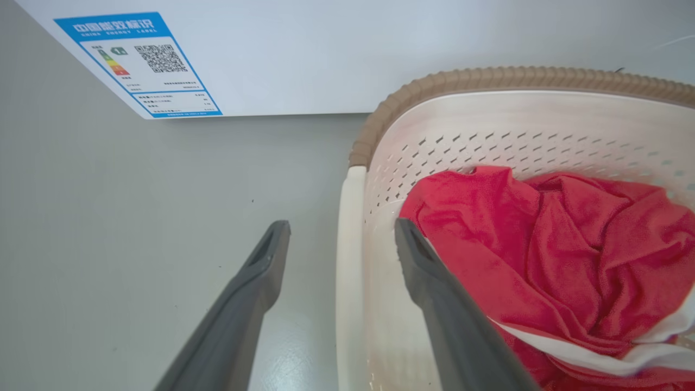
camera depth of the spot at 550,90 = 18 centimeters
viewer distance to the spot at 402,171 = 24 centimeters
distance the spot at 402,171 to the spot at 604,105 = 15 centimeters
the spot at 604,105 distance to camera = 18 centimeters
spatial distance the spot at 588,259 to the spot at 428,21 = 22 centimeters
